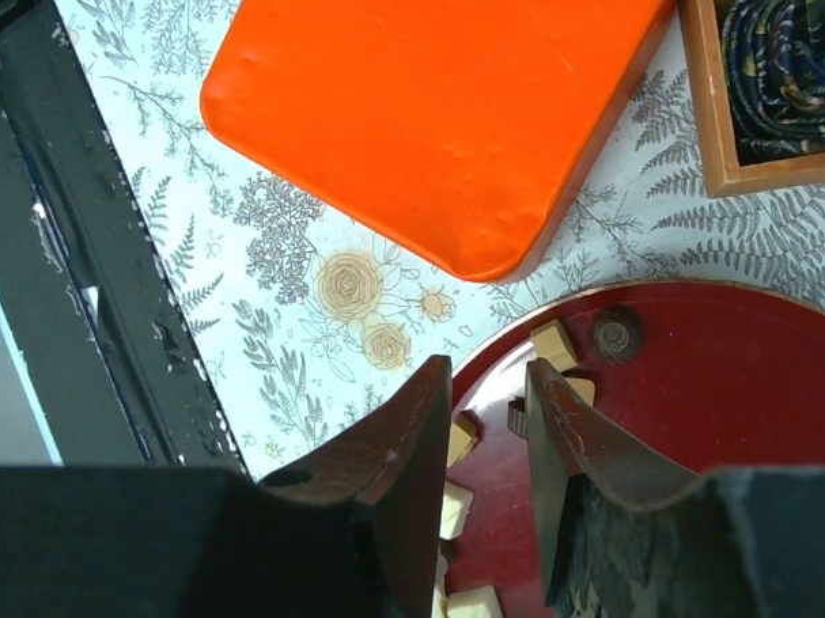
- Do you need to move left to be aligned with the orange box located at (x=419, y=87)? (Y/N)
- Y
- Distance, please: fingertips to the red plate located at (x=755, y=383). Roughly is fine.
- It's 20 cm.
- how much further does the gripper need to advance to be level with the orange box located at (x=419, y=87)
Roughly is fine.
- 17 cm or so.
